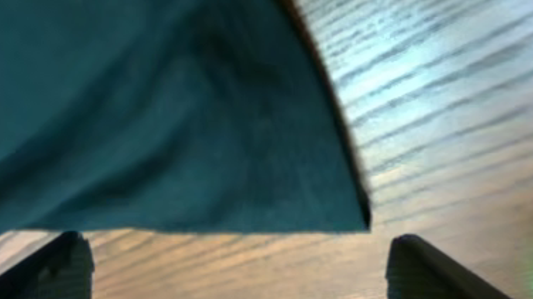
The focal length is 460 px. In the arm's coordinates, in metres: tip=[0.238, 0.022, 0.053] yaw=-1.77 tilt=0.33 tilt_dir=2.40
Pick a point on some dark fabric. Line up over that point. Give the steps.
Dark fabric: at (54, 75)
Spot straight below the gripper: (275, 70)
Offset right in the picture ≈ -0.075 m
Offset up in the picture ≈ -0.011 m
Picture right, in the arm's axes = (cos(yaw), sin(yaw)) = (cos(-1.77), sin(-1.77)) = (-0.198, -0.980)
Picture up, in the arm's axes = (-sin(yaw), cos(yaw)) = (0.980, -0.198)
Move = offset right × picture right + offset up × picture up = -0.075 × (-0.198, -0.980) + (-0.011) × (0.980, -0.198) = (0.004, 0.076) m
New position = tip + move = (0.238, 0.022) + (0.004, 0.076) = (0.242, 0.098) m
Distance to move = √(0.004² + 0.076²) = 0.076 m
Lined up before the move (within 0.02 m)? 0.076 ≥ 0.02, so no
